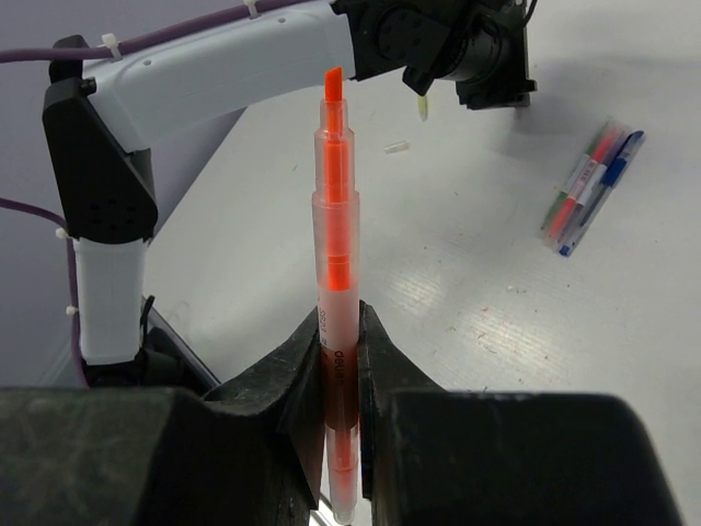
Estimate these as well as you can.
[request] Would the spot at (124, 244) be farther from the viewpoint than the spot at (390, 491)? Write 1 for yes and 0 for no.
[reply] 1
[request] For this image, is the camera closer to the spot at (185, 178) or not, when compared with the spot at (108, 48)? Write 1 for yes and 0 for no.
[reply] 0
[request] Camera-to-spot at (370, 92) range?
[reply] About 66.1 centimetres from the camera.
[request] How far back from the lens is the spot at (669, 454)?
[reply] It's roughly 32.5 centimetres from the lens.
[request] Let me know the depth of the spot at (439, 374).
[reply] 43.5 centimetres or so.
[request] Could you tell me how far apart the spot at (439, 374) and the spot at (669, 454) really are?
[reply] Around 19.3 centimetres.
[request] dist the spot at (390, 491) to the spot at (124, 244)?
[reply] roughly 39.5 centimetres
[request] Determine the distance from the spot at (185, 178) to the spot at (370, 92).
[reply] They're about 39.3 centimetres apart.
